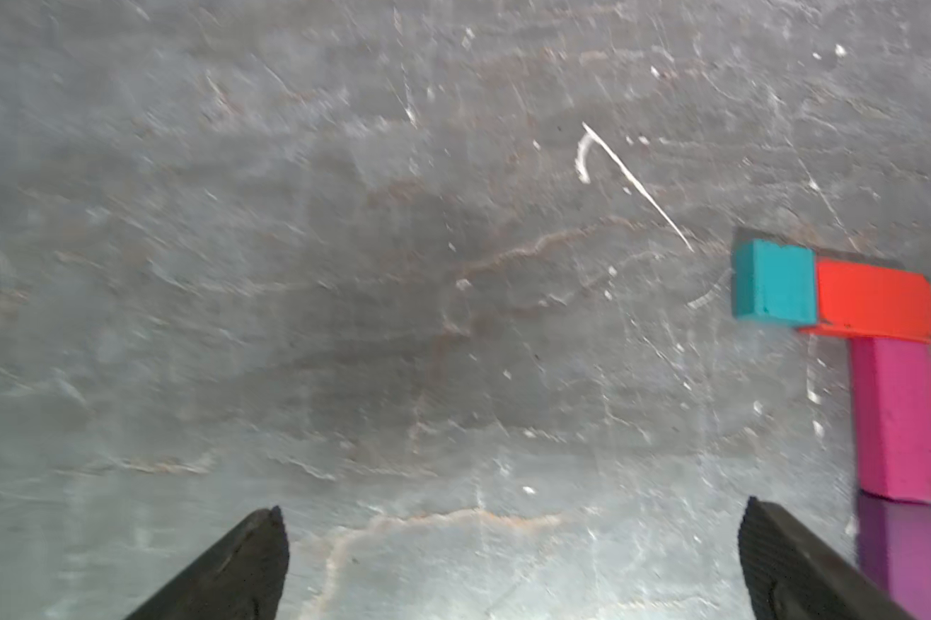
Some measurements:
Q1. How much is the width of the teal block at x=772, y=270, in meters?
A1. approx. 0.033 meters

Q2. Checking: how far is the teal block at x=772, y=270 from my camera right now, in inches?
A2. approx. 7.8 inches

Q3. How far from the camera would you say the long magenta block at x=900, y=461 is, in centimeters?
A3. approx. 19.4 centimeters

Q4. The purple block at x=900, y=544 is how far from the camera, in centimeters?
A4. approx. 18.9 centimeters

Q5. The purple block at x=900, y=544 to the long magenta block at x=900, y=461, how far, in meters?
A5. approx. 0.030 meters

